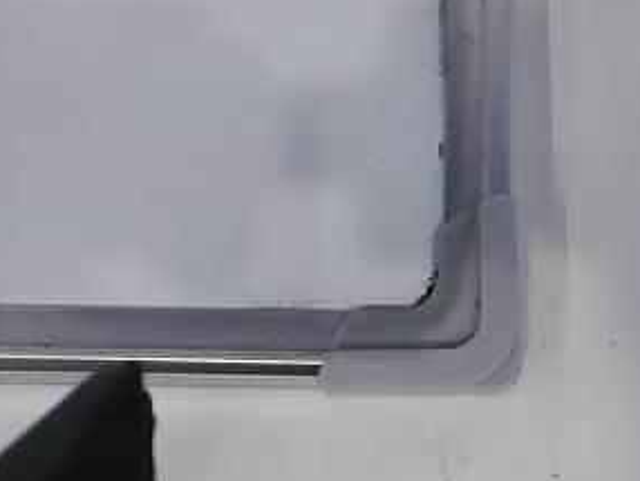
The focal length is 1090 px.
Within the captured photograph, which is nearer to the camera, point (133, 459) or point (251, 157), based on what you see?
point (133, 459)

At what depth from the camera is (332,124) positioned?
29.2cm

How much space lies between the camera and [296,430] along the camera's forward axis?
276 millimetres

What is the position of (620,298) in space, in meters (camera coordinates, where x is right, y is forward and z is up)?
(0.078, 0.279, -0.015)

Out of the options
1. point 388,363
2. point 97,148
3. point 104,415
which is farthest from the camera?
point 97,148

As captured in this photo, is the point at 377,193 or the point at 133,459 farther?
the point at 377,193

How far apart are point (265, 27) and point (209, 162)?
4.1 cm

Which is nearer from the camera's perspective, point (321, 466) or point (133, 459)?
point (133, 459)

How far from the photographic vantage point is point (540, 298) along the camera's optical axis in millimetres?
280

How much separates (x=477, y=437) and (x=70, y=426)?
0.183 m

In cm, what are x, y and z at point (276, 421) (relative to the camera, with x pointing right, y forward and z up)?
(-1.1, 27.7, -4.5)

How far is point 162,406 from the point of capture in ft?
0.919

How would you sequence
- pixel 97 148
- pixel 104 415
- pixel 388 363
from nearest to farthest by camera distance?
pixel 104 415 → pixel 388 363 → pixel 97 148

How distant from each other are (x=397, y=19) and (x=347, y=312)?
84 millimetres

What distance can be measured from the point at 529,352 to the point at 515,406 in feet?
0.046

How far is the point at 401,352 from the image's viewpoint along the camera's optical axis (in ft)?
0.865

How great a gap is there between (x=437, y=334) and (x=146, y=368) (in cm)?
7.0

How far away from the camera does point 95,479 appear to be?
0.103 m

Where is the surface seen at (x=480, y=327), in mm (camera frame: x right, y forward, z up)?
(38, 262, -21)

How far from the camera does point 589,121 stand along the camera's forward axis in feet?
0.956

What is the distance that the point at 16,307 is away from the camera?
28.3 cm

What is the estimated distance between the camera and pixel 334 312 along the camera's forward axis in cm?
27.4

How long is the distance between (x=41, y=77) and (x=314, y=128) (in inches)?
2.93
